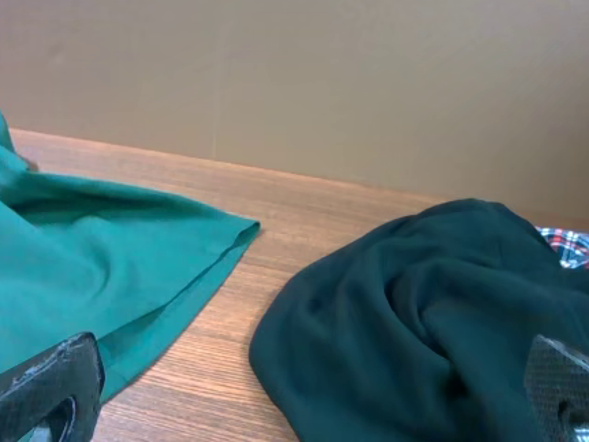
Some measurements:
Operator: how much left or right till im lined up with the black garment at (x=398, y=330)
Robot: The arm's lateral step to align the jaws with the black garment at (x=398, y=330) is 44 mm to the right.
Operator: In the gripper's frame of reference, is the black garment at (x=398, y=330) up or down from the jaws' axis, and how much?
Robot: The up/down move of the end effector in its own frame that lines it up with the black garment at (x=398, y=330) is 114 mm down.
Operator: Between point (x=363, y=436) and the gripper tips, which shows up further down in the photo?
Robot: In the photo, point (x=363, y=436) appears further down.
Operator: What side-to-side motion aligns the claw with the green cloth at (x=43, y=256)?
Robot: To line the gripper up with the green cloth at (x=43, y=256), it needs to move 240 mm to the left.
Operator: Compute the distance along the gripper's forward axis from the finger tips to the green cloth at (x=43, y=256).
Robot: The forward distance from the fingertips along the tool axis to the green cloth at (x=43, y=256) is 244 mm.
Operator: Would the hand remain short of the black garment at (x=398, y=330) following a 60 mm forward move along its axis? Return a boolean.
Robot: True
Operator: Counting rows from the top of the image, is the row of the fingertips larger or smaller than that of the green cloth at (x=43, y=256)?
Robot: The row number is larger for the fingertips.
